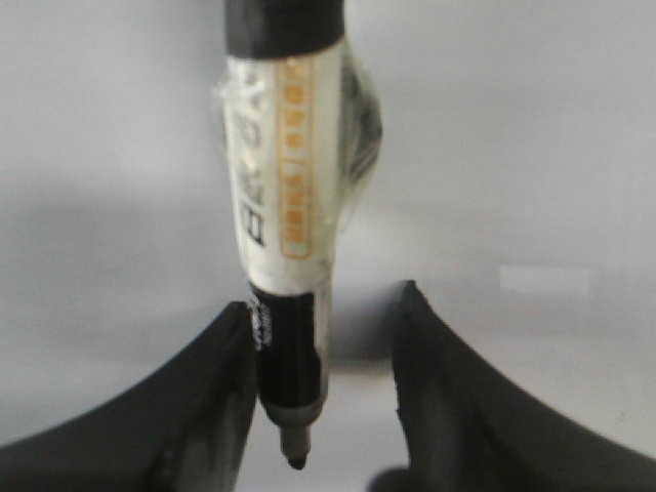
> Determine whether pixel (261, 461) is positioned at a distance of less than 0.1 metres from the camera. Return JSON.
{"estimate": false}
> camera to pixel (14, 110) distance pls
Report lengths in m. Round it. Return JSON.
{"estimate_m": 0.10}
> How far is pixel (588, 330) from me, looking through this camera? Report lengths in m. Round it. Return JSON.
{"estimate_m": 0.12}
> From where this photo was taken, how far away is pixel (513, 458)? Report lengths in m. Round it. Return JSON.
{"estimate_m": 0.07}
